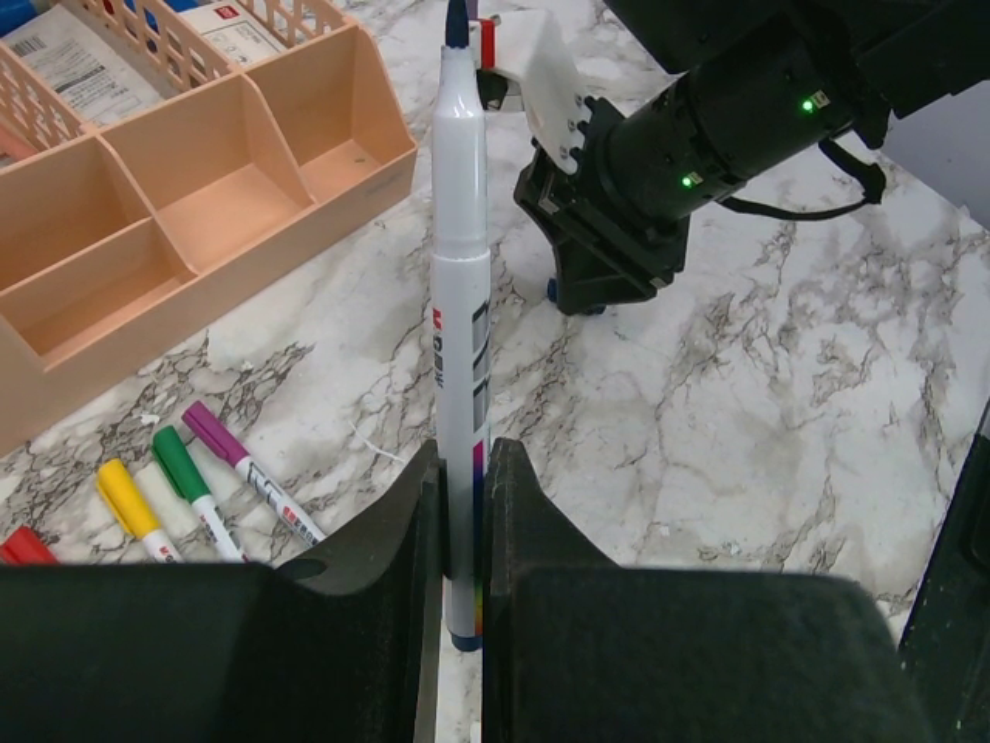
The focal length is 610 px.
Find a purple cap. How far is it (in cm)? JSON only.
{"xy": [204, 424], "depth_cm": 30.6}
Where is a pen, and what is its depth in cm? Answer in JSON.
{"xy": [170, 452], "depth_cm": 29.6}
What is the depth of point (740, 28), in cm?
22.1
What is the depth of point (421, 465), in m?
0.122
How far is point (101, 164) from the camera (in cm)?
28.6
